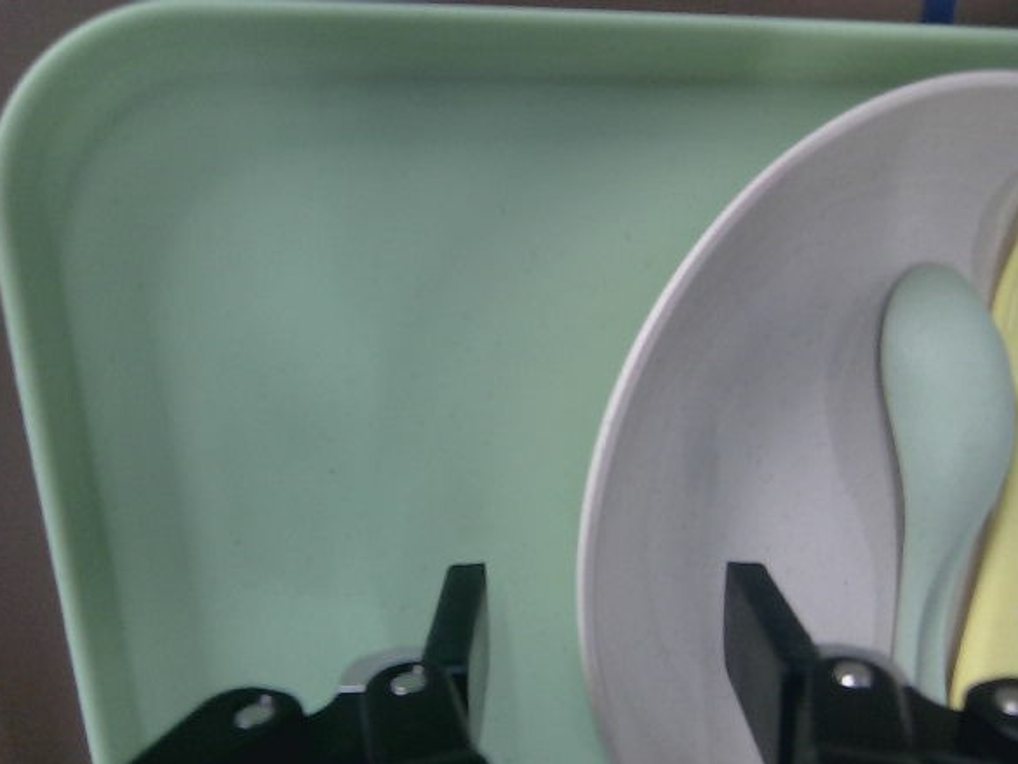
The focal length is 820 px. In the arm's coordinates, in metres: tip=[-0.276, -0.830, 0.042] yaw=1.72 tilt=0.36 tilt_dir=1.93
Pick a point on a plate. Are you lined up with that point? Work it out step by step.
Plate: at (747, 442)
Spot straight below the gripper: (599, 604)
Gap right in the picture ~ 0.042 m
Gap up in the picture ~ 0.027 m
Picture right, in the arm's axes = (cos(yaw), sin(yaw)) = (cos(1.72), sin(1.72)) = (-0.149, 0.989)
Picture up, in the arm's axes = (-sin(yaw), cos(yaw)) = (-0.989, -0.149)
Move = gap right * picture right + gap up * picture up = 0.042 * (-0.149, 0.989) + 0.027 * (-0.989, -0.149) = (-0.033, 0.038) m
Goal = tip + move = (-0.276, -0.830) + (-0.033, 0.038) = (-0.309, -0.792) m
Length of the move = sqrt((-0.033)**2 + 0.038**2) = 0.050 m
Lined up (within 0.02 m)? 0.050 >= 0.02, so no
